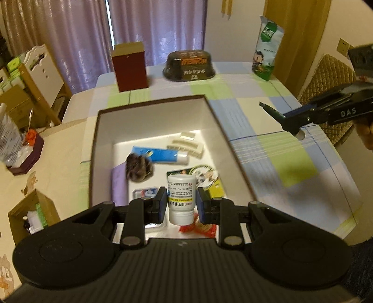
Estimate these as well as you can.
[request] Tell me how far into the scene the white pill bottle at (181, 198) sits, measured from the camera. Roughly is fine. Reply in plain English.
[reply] The range from the camera to the white pill bottle at (181, 198) is 15 centimetres.
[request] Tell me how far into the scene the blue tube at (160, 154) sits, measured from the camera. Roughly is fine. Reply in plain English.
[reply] The range from the camera to the blue tube at (160, 154) is 40 centimetres.
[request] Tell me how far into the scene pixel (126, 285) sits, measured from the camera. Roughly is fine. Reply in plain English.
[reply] The range from the camera to pixel (126, 285) is 4 centimetres.
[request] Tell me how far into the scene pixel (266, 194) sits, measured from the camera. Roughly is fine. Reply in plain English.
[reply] The range from the camera to pixel (266, 194) is 36 centimetres.
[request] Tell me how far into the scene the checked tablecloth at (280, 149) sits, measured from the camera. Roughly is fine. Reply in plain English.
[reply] The range from the camera to the checked tablecloth at (280, 149) is 44 centimetres.
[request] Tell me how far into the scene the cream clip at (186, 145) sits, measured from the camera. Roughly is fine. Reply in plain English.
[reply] The range from the camera to the cream clip at (186, 145) is 40 centimetres.
